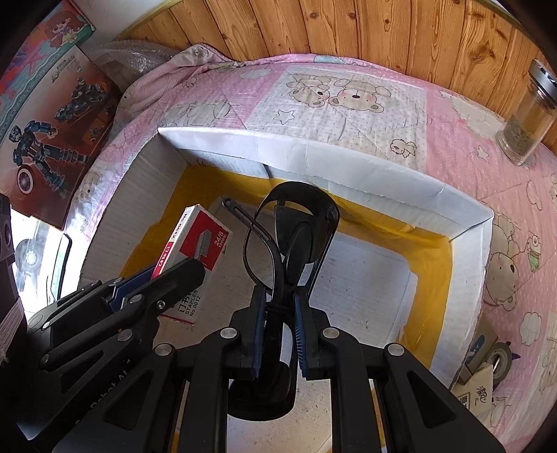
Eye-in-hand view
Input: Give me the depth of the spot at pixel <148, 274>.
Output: 4.4 inches
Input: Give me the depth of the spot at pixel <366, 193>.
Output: 4.1 inches
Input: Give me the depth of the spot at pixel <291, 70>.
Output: 11.9 inches
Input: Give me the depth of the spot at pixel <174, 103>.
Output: 14.1 inches
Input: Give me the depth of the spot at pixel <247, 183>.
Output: 6.7 inches
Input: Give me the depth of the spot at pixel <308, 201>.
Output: 5.1 inches
